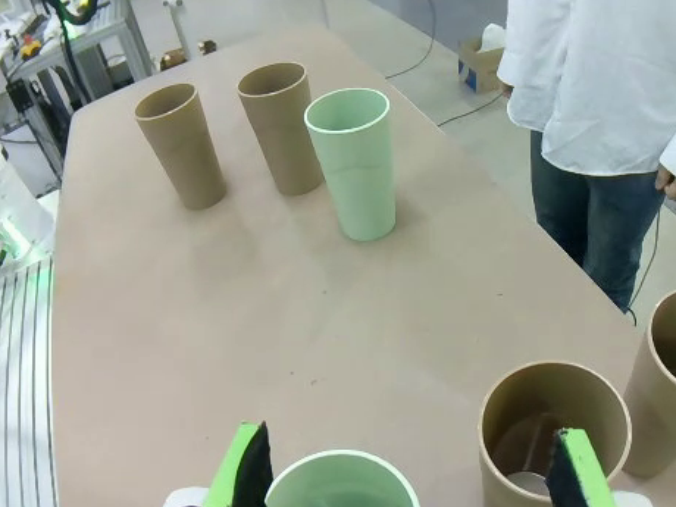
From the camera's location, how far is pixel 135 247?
0.70 metres

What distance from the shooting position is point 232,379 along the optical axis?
0.52 metres

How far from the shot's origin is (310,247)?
0.63 m

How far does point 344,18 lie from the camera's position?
3.57 meters

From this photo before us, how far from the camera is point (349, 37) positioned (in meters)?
3.30

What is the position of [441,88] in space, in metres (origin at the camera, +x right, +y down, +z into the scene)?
(0.525, -0.851, 2.595)

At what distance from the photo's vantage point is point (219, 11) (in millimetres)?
4371

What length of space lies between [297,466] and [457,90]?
2561 millimetres

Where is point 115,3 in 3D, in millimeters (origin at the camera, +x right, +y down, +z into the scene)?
(-1186, -1312, 2404)

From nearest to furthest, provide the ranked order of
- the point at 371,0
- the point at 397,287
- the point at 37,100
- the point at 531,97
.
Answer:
the point at 397,287 → the point at 531,97 → the point at 37,100 → the point at 371,0

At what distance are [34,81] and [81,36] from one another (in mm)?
315

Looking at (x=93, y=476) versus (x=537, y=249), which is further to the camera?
(x=537, y=249)

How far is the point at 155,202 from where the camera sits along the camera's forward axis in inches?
30.04

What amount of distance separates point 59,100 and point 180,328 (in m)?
2.32

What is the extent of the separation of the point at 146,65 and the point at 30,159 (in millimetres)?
768

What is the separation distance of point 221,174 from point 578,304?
1.629ft

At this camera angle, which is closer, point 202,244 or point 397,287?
point 397,287

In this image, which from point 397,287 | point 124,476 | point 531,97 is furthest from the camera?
point 531,97

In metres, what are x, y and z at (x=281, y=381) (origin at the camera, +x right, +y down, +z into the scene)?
(-0.056, 0.125, 0.505)

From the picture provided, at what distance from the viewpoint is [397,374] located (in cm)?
48.6

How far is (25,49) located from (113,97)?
58.99 inches

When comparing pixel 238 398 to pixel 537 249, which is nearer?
pixel 238 398

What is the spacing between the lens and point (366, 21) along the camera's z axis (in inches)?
136.65
